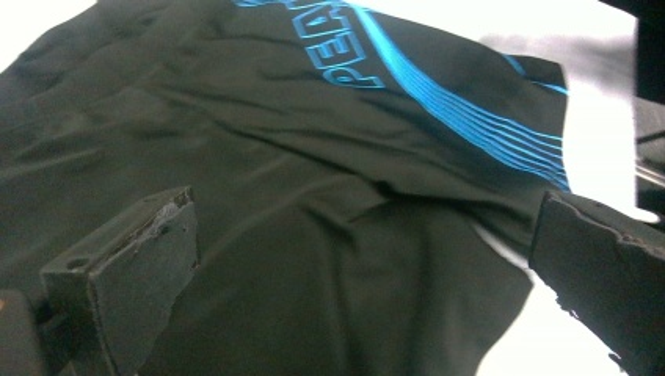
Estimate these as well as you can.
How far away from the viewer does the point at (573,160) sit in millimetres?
237mm.
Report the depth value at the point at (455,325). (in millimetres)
166mm.
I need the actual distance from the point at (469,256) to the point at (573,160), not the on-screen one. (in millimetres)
120mm.
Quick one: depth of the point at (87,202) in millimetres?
176mm.
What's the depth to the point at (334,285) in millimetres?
169mm.
